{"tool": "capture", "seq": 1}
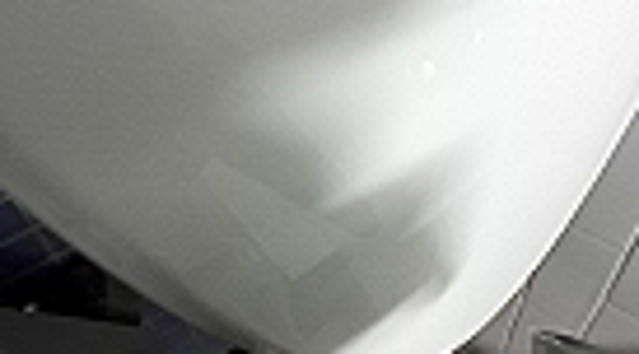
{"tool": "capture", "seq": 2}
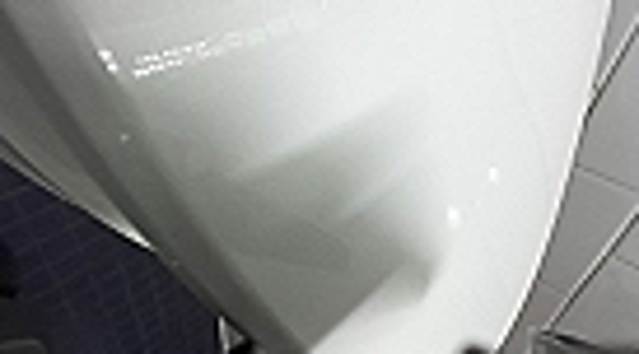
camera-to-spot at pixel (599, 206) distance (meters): 0.395
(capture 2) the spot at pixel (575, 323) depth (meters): 0.462
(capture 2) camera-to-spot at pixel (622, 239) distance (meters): 0.394
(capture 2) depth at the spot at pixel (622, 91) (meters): 0.346
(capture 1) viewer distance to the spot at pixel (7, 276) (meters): 0.501
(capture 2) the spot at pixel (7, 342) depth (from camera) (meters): 0.431
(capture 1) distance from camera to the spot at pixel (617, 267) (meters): 0.411
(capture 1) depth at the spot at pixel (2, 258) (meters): 0.490
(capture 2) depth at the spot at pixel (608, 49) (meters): 0.342
